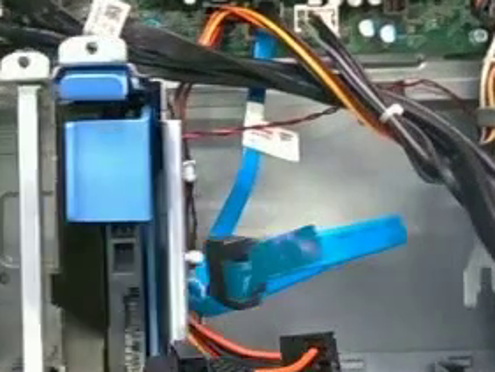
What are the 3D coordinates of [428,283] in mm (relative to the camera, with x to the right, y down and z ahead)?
(85, 45, 353)

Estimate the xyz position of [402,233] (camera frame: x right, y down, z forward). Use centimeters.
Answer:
(4.5, 1.4, 21.6)

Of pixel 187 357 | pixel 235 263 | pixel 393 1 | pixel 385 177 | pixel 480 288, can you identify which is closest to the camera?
pixel 187 357

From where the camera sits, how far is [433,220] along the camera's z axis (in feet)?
1.155

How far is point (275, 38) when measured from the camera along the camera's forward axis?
28.0 centimetres

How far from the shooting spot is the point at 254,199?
1.124ft

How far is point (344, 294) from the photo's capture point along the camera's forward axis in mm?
349

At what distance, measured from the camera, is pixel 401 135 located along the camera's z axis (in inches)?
10.60

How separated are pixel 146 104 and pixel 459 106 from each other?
7.73 inches

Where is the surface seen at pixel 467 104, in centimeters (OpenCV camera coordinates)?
(10.1, -3.8, 33.8)

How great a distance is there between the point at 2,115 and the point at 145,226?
16.8cm

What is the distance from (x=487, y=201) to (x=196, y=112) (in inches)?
5.64

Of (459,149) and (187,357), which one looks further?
(459,149)

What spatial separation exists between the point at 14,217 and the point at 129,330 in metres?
0.163

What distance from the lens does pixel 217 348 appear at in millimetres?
243

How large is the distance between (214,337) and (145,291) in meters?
0.058

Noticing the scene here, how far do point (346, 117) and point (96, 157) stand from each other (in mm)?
190

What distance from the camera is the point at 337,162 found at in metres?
0.346

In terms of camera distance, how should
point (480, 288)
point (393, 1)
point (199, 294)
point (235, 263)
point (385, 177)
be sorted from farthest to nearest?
point (385, 177), point (393, 1), point (480, 288), point (199, 294), point (235, 263)

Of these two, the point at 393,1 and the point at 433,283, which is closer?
the point at 393,1

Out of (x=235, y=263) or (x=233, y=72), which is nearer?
(x=235, y=263)

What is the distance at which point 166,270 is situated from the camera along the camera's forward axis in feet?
0.640

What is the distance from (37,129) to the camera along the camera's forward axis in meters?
0.179
